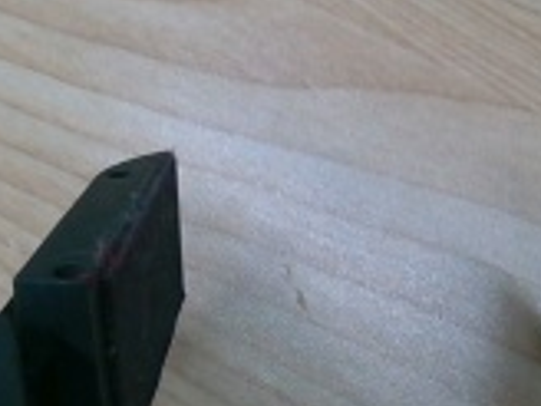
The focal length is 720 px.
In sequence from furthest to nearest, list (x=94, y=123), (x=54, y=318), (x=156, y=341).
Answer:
(x=94, y=123) > (x=156, y=341) > (x=54, y=318)

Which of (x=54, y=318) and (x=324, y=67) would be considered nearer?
(x=54, y=318)

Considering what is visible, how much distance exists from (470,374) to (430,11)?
0.250 ft

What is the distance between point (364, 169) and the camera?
0.433 feet

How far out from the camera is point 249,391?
0.377 ft

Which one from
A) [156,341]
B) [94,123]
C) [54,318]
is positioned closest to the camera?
[54,318]

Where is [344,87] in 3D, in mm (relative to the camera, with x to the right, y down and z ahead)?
(15, -23, 141)

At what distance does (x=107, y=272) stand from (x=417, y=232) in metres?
0.069

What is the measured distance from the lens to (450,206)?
128mm

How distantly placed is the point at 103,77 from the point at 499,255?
83 mm

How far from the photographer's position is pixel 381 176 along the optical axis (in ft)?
0.430

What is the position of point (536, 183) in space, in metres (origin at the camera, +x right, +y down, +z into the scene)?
(0.049, -0.004, 0.129)

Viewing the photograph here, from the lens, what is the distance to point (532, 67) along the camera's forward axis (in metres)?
0.141

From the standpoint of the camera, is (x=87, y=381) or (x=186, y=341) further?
(x=186, y=341)

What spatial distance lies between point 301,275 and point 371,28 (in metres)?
0.056

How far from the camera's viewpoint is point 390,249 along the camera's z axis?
0.409 feet

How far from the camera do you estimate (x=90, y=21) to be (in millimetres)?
151

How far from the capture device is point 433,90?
13.9cm

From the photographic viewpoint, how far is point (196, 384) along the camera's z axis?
4.56 inches

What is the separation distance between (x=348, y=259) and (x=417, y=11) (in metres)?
0.058

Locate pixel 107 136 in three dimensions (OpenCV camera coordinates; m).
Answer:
(-0.031, -0.013, 0.138)
